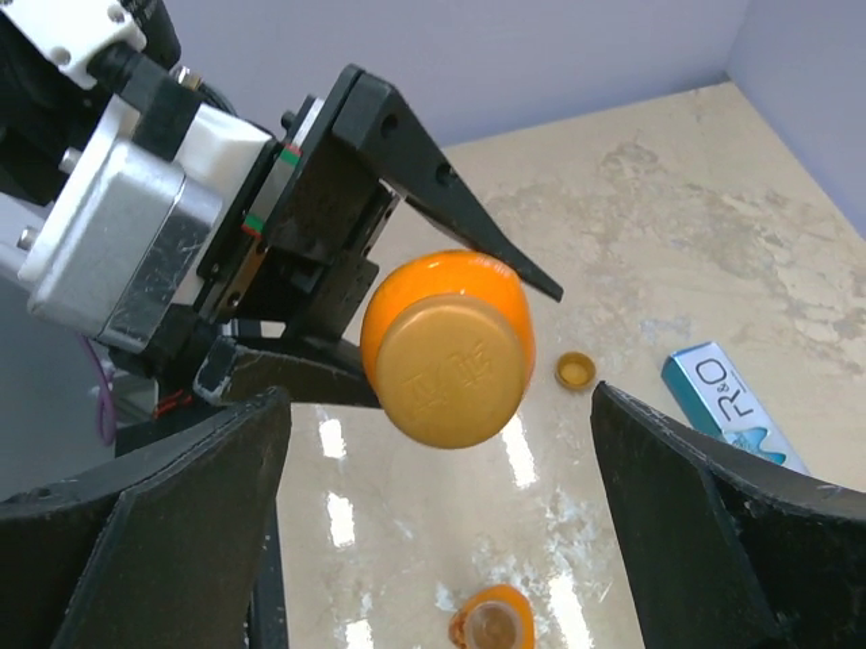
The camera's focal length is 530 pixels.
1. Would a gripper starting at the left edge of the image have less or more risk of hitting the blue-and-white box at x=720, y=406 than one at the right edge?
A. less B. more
A
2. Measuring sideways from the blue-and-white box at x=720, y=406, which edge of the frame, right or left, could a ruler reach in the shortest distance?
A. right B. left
A
